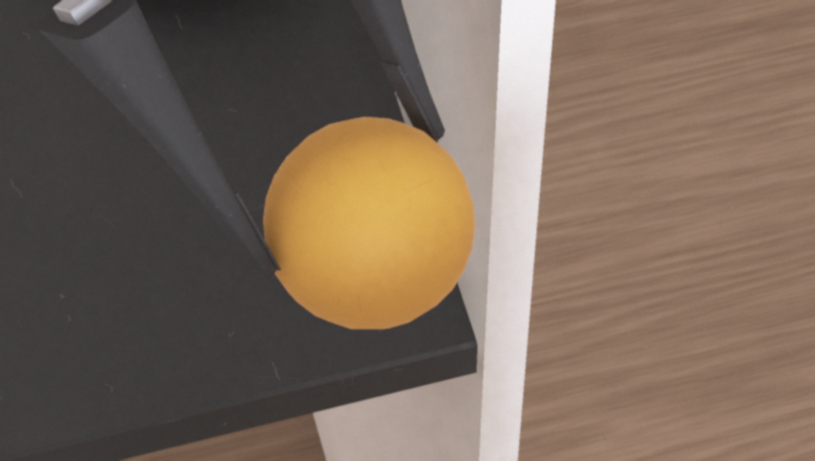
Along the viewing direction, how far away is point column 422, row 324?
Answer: It's roughly 1.08m from the lens.
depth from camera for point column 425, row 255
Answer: Somewhere near 0.83m.
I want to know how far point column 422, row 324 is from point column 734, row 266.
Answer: About 1.14m.
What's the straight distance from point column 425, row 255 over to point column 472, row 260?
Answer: Straight line: 0.21m.
